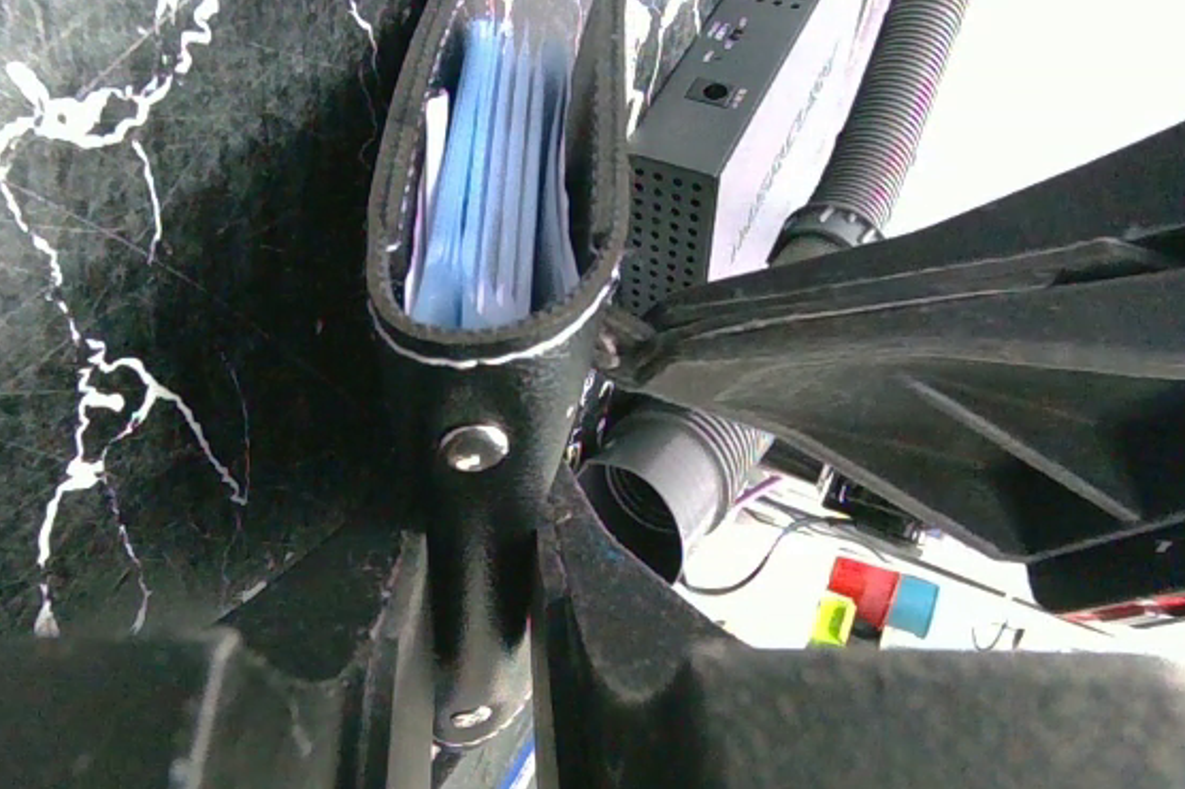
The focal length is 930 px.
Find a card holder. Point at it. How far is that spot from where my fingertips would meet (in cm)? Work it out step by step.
Where the fingertips would meet: pixel (482, 468), depth ≈ 14.9 cm
Card holder: pixel (484, 387), depth ≈ 8.6 cm
Forward = object depth - fingertip depth = 8.6 - 14.9 = -6.3 cm
Right of the fingertips ≈ 0.1 cm
Down from the fingertips ≈ -1.5 cm
Distance = √(forward² + right² + down²) = √((-6.3)² + 0.1² + (-1.5)²) = 6.5 cm
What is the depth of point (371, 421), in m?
0.155
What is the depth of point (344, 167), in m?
0.124
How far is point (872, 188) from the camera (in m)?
0.513
